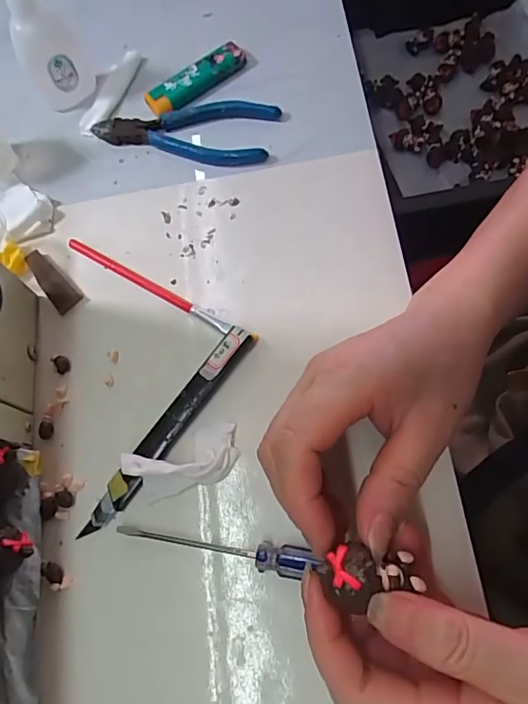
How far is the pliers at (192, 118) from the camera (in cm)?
34.7
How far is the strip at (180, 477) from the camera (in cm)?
26.7
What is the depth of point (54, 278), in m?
0.320
